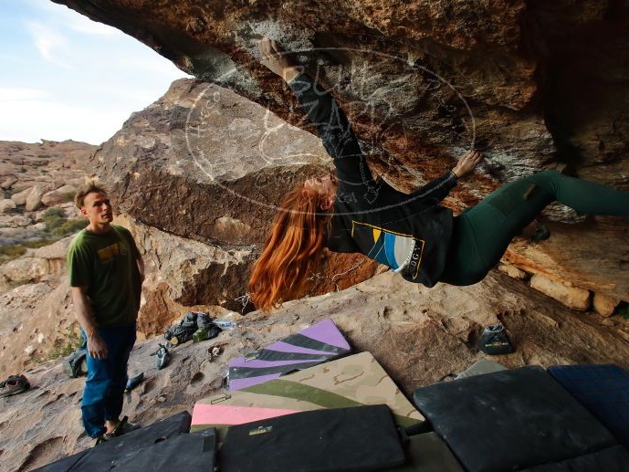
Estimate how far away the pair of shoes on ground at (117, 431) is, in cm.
286.1
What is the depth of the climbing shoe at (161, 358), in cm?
375.4
